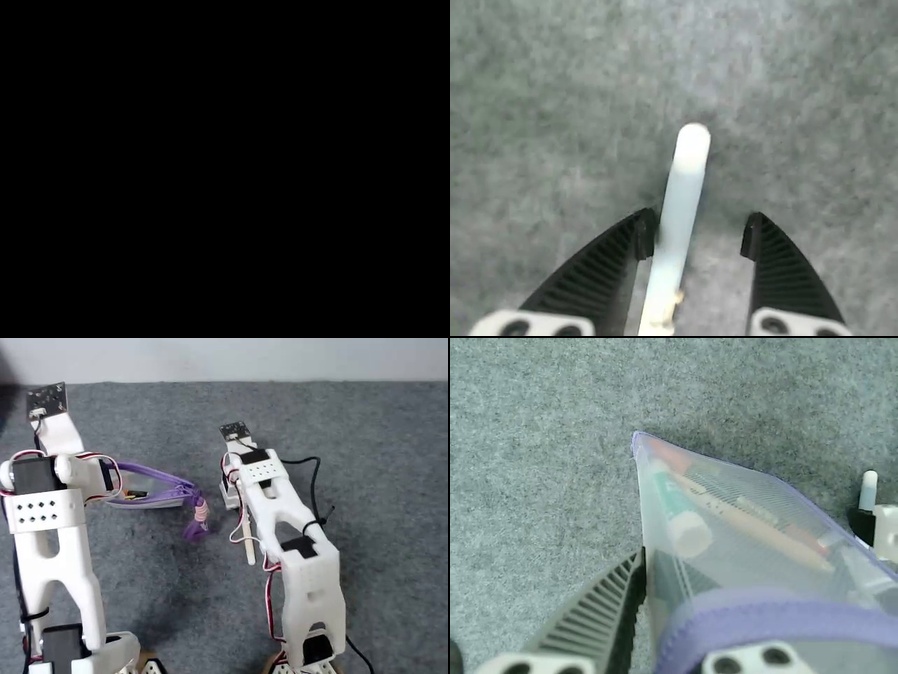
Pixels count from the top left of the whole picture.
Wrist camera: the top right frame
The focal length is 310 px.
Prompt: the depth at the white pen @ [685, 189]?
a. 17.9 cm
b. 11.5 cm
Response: b

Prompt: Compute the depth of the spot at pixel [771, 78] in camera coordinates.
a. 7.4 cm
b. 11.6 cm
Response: b

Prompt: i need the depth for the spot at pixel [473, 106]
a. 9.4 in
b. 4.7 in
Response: b

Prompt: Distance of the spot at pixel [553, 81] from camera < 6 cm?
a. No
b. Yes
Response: a

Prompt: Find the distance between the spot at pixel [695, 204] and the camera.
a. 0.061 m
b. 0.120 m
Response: b

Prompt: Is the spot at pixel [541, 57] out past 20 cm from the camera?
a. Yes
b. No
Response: b

